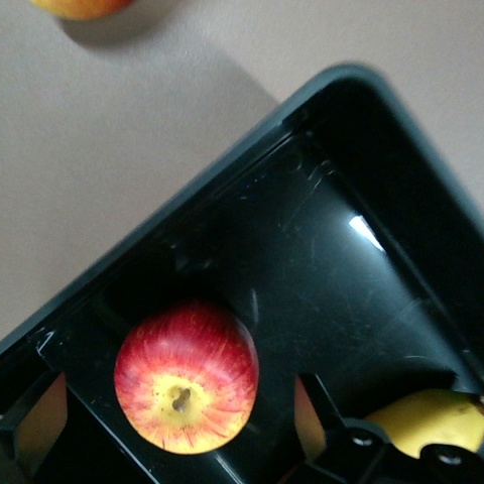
From the image, the width of the apple located at <187, 376> is estimated at 0.07 metres.
